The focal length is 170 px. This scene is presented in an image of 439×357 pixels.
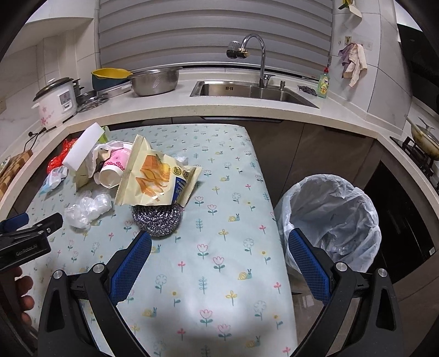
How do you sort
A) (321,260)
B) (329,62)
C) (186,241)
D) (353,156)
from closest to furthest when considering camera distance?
(321,260)
(186,241)
(353,156)
(329,62)

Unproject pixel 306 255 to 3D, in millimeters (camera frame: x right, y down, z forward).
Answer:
(49, 40, 82)

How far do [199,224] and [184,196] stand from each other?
0.058 meters

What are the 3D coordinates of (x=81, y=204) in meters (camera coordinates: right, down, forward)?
(-0.252, 0.036, 0.230)

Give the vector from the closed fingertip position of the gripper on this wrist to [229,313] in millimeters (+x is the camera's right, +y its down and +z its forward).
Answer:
(10, 123, 37)

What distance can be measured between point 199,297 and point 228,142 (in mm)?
384

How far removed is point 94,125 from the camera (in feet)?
0.834

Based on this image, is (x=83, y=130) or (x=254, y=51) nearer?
(x=83, y=130)

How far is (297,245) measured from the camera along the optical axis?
3.75 inches

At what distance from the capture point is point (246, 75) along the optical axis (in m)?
0.921

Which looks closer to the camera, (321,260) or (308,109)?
(321,260)

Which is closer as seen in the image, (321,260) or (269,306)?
(321,260)

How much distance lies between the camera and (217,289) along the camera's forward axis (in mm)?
191

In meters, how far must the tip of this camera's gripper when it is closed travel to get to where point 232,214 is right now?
0.155

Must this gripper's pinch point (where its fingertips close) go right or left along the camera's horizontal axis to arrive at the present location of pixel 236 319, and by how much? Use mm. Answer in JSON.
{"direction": "right", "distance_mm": 19}

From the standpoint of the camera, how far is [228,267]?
0.705 feet

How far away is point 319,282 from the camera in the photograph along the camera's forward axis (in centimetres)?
6.4

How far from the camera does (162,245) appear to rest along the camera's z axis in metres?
0.236

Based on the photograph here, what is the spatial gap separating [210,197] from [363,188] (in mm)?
974

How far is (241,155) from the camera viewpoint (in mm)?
413

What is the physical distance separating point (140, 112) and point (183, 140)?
0.739 ft

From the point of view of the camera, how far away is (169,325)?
0.491ft

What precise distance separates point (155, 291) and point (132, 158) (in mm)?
192

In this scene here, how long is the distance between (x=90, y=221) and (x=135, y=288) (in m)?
0.158

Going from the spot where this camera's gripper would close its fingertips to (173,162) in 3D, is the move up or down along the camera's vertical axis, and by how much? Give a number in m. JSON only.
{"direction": "up", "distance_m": 0.073}

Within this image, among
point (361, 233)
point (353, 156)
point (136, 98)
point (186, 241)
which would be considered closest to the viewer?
point (186, 241)

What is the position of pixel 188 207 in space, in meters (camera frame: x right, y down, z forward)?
(-0.056, 0.040, 0.291)
